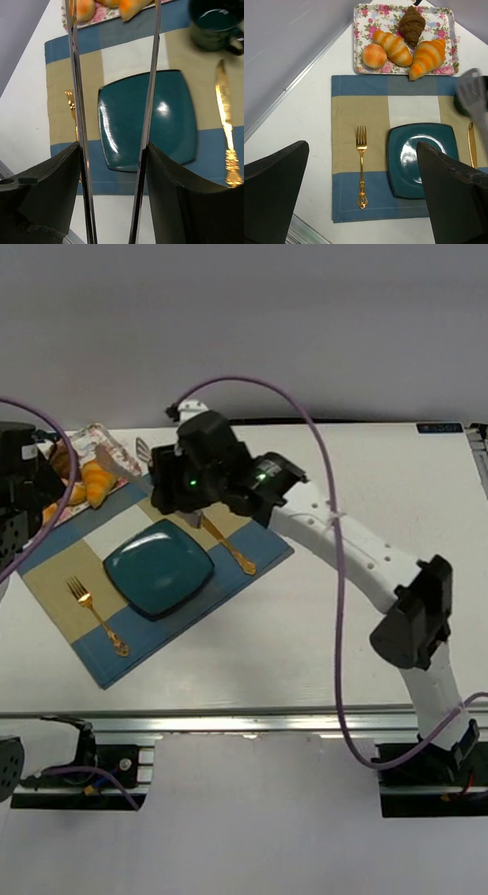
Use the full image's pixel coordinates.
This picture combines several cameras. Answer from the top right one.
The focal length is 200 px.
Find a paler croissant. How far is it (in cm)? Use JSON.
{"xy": [393, 47], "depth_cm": 52.7}
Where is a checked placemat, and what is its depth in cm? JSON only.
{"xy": [356, 106], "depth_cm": 52.3}
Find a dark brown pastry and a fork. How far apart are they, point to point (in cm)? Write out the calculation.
Dark brown pastry: pixel (411, 26), depth: about 53.5 cm
Fork: pixel (361, 167), depth: about 49.8 cm
Offset in the image plane: about 39.6 cm
Depth offset = 53.5 - 49.8 = 3.7 cm
Total distance = sqrt(offset in the image plane^2 + depth offset^2) = sqrt(39.6^2 + 3.7^2) = 39.8 cm
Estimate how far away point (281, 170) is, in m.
0.105
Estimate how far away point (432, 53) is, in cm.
51.7
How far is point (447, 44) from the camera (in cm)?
58.4
